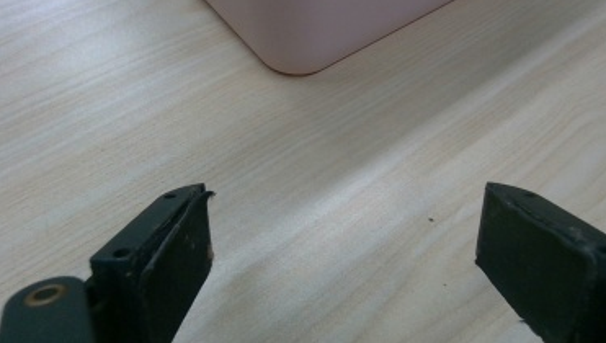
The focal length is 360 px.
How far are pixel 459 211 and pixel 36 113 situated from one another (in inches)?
7.11

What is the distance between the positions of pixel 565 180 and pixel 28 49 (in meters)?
0.250

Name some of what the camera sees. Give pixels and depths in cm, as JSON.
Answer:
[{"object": "pink box", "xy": [314, 20], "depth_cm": 13.7}]

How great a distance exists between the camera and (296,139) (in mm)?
149

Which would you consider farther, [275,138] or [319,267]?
[275,138]

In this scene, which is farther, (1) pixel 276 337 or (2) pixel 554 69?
(2) pixel 554 69

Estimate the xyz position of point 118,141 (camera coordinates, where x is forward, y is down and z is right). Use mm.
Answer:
(149, -12, -76)

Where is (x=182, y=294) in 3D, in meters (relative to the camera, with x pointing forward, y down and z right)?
(0.078, 0.027, -0.026)

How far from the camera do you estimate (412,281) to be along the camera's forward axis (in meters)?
0.120

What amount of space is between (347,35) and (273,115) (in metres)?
0.048

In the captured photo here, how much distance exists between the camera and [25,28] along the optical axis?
7.22 inches

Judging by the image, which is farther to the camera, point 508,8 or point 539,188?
point 508,8

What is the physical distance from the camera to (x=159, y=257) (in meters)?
0.069

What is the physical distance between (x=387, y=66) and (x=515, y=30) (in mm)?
76

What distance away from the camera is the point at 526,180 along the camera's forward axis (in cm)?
13.9

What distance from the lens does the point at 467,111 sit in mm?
156

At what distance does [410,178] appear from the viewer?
0.458ft

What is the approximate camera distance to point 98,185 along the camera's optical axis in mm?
139
